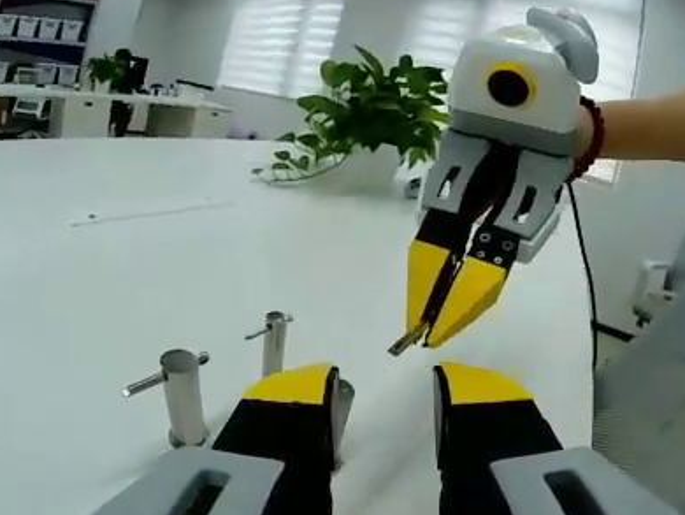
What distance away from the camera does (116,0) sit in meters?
3.581

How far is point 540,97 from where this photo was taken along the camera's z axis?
0.510 feet

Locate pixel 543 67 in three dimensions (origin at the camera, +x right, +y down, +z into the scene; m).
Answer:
(0.098, -0.091, 0.145)

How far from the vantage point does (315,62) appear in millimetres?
3089

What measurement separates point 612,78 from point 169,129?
3.829m

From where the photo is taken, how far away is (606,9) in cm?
157.1

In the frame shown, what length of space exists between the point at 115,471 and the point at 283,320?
0.143 metres

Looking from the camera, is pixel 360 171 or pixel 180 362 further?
pixel 360 171

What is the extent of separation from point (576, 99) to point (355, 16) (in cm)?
327.3

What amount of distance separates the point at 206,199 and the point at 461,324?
1.765 ft

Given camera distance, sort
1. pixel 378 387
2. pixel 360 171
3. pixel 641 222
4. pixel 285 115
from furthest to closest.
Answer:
1. pixel 285 115
2. pixel 641 222
3. pixel 360 171
4. pixel 378 387

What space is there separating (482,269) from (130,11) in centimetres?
593.0

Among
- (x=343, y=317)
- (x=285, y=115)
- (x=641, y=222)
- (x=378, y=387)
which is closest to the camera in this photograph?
(x=378, y=387)

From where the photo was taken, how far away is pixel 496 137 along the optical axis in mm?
196

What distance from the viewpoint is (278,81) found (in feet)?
11.175

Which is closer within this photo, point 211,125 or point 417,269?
point 417,269

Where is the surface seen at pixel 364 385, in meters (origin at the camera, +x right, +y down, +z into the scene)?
(0.015, 0.099, 0.274)

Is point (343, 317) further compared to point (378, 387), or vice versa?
point (343, 317)

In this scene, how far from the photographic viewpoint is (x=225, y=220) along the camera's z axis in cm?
53.6

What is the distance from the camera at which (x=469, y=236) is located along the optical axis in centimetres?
19.2

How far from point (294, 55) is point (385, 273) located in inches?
135.25

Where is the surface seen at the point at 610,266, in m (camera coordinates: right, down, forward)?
(1.688, 0.116, 1.926)

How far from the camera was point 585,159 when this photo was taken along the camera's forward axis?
0.725 feet
